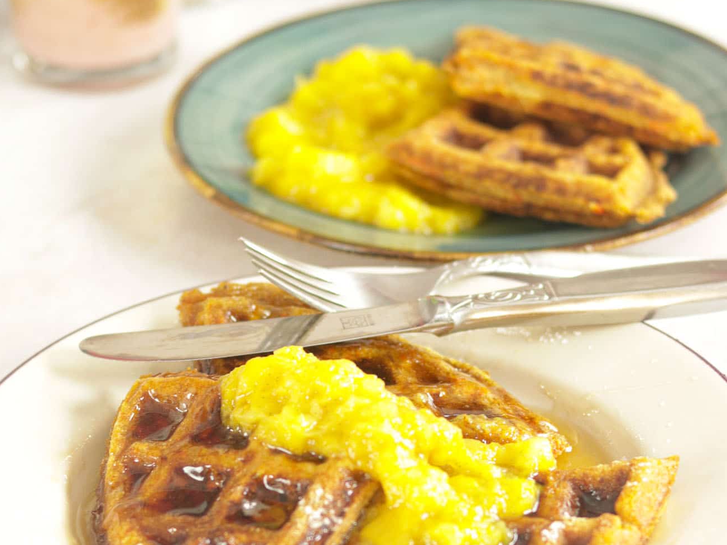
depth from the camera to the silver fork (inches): 20.9
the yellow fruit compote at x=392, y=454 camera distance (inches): 16.9
